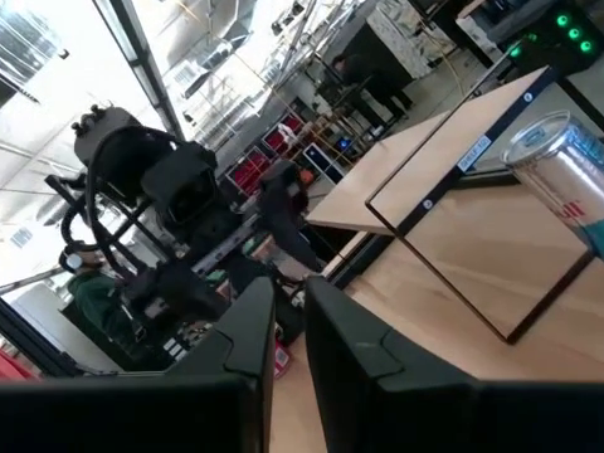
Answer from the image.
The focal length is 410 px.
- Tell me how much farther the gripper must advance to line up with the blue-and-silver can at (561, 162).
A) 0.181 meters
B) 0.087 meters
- A)
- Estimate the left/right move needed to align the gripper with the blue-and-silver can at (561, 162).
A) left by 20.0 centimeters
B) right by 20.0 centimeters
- B)
